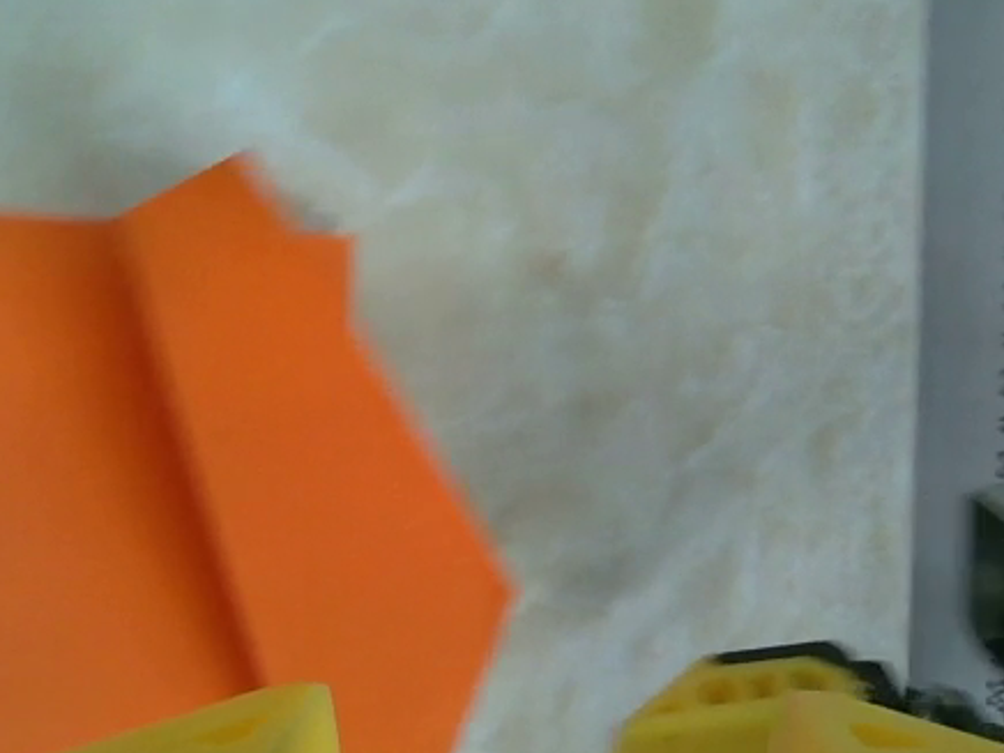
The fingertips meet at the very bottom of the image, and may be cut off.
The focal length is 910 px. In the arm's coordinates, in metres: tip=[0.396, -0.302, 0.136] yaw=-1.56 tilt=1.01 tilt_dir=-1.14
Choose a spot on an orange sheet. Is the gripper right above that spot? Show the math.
Orange sheet: pixel (155, 493)
Where the gripper would land: (24, 553)
Gap right in the picture ≈ 0.024 m
Gap up in the picture ≈ 0.008 m
Picture right, in the arm's axes = (cos(yaw), sin(yaw)) = (cos(-1.56), sin(-1.56)) = (0.011, -1.000)
Picture up, in the arm's axes = (-sin(yaw), cos(yaw)) = (1.000, 0.011)
Move = gap right × picture right + gap up × picture up = 0.024 × (0.011, -1.000) + 0.008 × (1.000, 0.011) = (0.008, -0.024) m
Target = tip + move = (0.396, -0.302) + (0.008, -0.024) = (0.404, -0.326) m
Length of the move = √(0.008² + (-0.024)²) = 0.025 m
Lined up (within 0.02 m)? 0.025 ≥ 0.02, so no
